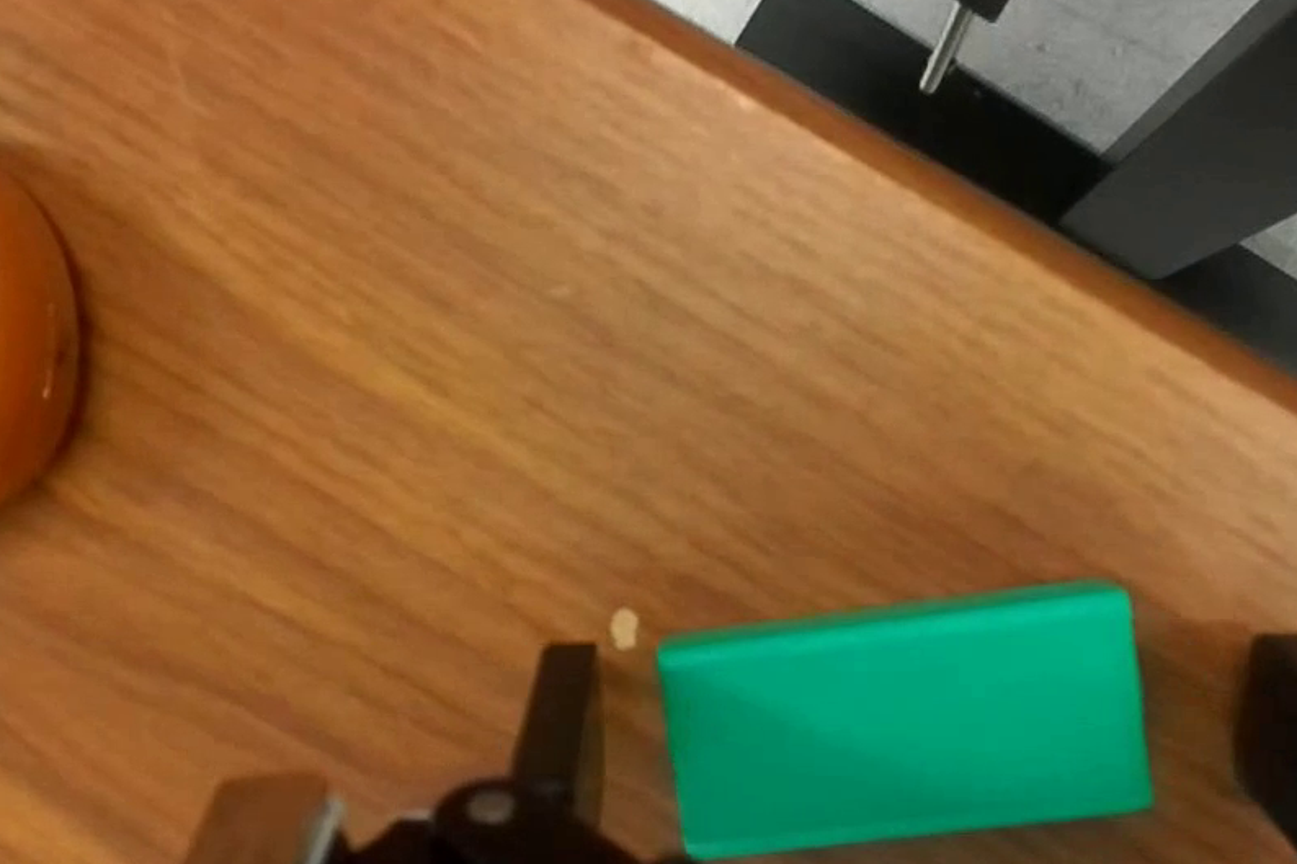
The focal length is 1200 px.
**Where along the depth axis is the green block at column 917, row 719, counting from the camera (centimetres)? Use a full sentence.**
Looking through the camera, the green block at column 917, row 719 is about 15.2 cm away.

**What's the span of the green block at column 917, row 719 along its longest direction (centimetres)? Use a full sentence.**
The estimate for the length of the green block at column 917, row 719 is 5.9 cm.

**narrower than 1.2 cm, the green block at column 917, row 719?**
No.

